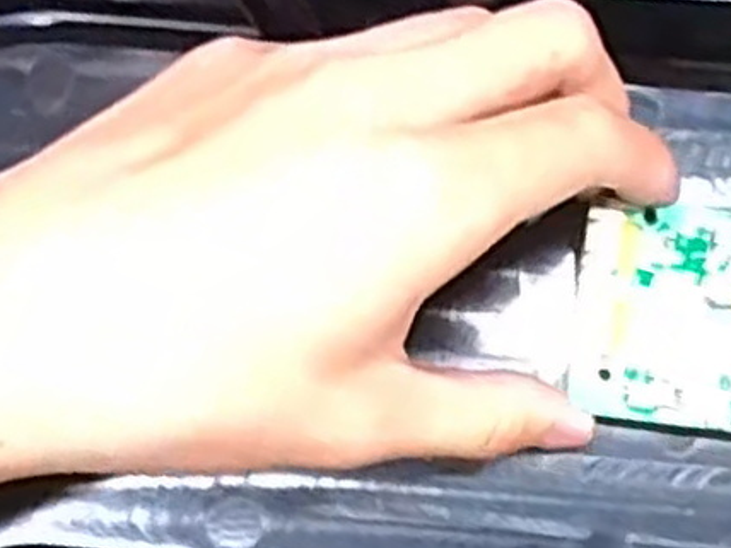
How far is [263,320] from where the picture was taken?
203 millimetres

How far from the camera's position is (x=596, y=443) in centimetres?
26.0

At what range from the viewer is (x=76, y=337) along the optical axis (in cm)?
20.3

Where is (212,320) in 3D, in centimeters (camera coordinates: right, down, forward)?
(-2.5, 0.8, 20.3)

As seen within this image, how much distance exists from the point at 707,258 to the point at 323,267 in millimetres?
96

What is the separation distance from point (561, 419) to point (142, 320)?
9.1 cm

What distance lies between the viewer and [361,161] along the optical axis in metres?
0.197

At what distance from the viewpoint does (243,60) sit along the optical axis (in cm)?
22.9

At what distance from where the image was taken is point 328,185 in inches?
7.76

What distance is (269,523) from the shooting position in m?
0.269

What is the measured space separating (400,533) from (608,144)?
99 mm

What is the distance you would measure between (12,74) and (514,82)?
0.425 ft

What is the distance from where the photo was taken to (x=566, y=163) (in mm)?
213

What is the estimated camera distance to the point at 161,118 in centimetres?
21.8

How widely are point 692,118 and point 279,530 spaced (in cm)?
13.2

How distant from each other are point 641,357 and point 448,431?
0.048 metres

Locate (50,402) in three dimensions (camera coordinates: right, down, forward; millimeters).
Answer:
(-51, 21, 202)

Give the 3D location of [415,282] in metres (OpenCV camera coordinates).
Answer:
(0.009, 0.001, 0.206)
